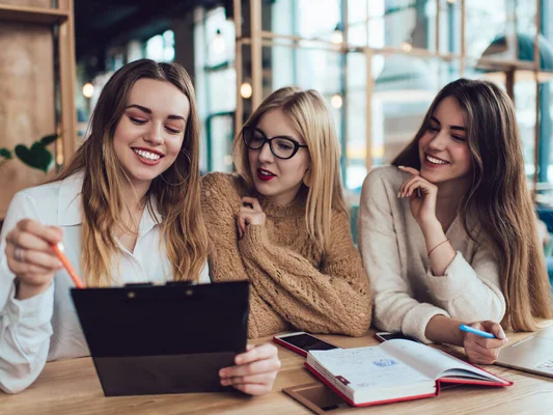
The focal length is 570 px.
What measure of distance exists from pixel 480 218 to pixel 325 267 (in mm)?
560

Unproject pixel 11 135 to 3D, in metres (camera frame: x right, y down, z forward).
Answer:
(-1.48, -0.40, 3.19)

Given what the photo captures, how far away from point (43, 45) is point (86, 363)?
2426mm

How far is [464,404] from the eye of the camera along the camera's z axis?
1.18 m

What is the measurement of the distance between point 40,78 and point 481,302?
267 centimetres

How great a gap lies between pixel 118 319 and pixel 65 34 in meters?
2.63

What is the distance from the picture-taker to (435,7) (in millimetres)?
6275

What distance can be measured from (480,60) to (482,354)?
5.79 metres

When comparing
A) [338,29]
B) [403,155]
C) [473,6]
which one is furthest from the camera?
[473,6]

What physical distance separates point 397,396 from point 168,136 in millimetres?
891

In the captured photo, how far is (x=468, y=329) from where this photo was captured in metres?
1.39

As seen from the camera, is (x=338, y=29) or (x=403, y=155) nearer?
(x=403, y=155)

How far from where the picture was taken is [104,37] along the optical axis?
12.6 metres

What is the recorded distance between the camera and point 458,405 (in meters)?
1.17

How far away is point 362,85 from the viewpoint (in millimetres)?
5749

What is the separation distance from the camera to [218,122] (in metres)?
8.05

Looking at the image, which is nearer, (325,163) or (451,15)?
(325,163)

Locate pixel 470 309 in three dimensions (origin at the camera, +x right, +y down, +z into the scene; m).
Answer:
(0.59, 0.31, 1.75)

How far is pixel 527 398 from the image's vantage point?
1.21m

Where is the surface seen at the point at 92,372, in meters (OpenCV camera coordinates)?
(-0.43, 0.39, 1.33)

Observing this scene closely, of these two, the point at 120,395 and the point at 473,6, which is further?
the point at 473,6

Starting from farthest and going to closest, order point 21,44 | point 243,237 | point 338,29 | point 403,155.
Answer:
1. point 338,29
2. point 21,44
3. point 403,155
4. point 243,237

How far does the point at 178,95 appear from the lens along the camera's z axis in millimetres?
1590
